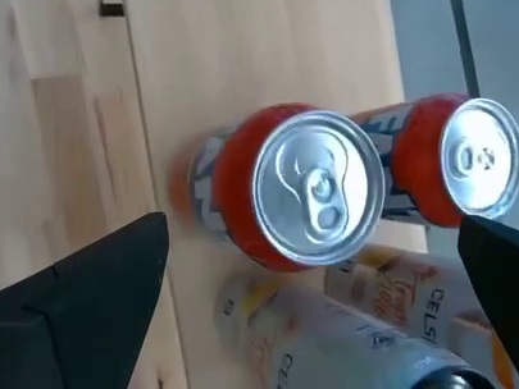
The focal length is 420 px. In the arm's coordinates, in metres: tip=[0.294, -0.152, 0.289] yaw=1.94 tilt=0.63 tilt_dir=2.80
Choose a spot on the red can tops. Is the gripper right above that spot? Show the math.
Red can tops: at (308, 190)
Spot straight below the gripper: (275, 223)
Gap right in the image ≈ 0.012 m
Gap up in the image ≈ 0.011 m
Image right, in the arm's axes = (cos(yaw), sin(yaw)) = (cos(1.94), sin(1.94)) = (-0.361, 0.933)
Image up, in the arm's axes = (-sin(yaw), cos(yaw)) = (-0.933, -0.361)
Move = gap right · image right + gap up · image up = 0.012 · (-0.361, 0.933) + 0.011 · (-0.933, -0.361) = (-0.015, 0.007) m
New position = tip + move = (0.294, -0.152) + (-0.015, 0.007) = (0.279, -0.145) m
Length of the move = √((-0.015)² + 0.007²) = 0.017 m
Lined up (within 0.02 m)? 0.017 < 0.02, so yes
